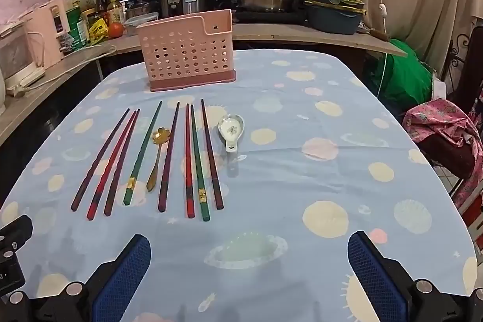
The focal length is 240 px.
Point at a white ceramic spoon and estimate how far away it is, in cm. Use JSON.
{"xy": [231, 132], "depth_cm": 34.5}
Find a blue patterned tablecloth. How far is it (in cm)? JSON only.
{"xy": [288, 219], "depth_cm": 23.8}
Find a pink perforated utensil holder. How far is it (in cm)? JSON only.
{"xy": [186, 52], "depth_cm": 42.7}
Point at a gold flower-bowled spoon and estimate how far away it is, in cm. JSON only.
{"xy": [161, 135], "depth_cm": 33.9}
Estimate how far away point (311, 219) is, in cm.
23.7
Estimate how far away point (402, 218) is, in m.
0.23
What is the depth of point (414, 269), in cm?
18.4
